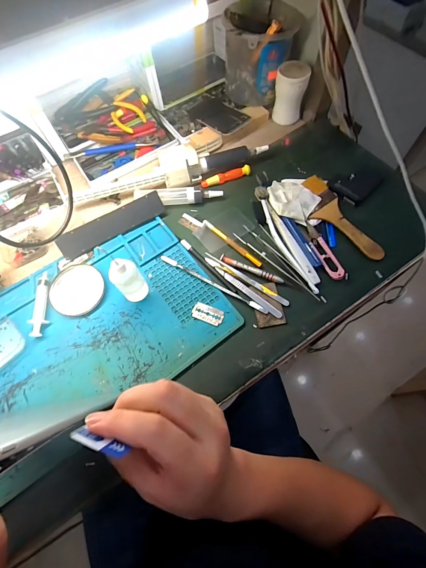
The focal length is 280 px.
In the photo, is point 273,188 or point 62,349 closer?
point 62,349

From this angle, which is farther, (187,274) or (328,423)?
(328,423)

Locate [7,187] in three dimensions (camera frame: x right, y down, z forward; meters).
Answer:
(-0.354, -0.166, 0.489)

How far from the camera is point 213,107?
0.53 metres

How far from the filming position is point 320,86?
0.47 m

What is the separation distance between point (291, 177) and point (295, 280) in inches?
7.47

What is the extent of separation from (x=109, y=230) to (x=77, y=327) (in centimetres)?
15.2

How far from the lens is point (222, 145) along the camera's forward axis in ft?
1.70

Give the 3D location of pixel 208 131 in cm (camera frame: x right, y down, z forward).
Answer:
(-0.8, -27.4, 51.2)

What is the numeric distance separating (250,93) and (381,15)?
0.74m

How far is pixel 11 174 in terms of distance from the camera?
488mm

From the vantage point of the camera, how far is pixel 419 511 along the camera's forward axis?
1005mm

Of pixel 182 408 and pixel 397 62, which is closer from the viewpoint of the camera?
pixel 182 408

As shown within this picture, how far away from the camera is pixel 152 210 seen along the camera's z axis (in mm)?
447

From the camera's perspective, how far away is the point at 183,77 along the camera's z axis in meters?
0.64

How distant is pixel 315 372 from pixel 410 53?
1.08m

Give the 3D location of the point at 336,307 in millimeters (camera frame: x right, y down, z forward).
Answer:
(164, 31, 380)

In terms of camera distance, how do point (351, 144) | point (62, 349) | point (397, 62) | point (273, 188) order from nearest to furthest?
point (62, 349), point (273, 188), point (351, 144), point (397, 62)

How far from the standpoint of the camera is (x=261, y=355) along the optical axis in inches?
14.00

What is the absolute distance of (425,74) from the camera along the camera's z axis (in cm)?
86.0

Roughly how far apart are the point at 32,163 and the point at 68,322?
12.13 inches

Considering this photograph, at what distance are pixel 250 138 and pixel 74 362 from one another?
0.47 m

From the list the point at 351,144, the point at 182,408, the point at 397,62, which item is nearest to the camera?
the point at 182,408
